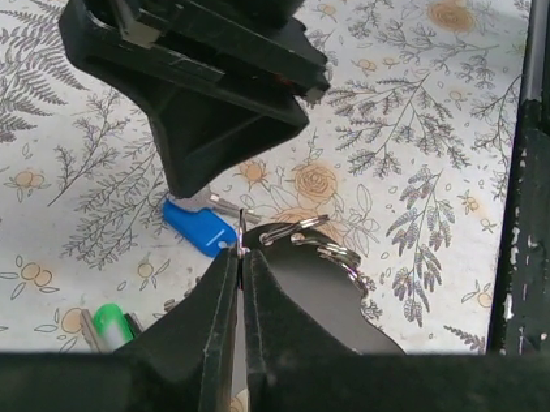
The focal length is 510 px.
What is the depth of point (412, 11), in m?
0.419
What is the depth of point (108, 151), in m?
0.307
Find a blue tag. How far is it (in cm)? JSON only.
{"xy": [202, 228], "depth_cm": 27.6}
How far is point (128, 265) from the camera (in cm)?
26.6
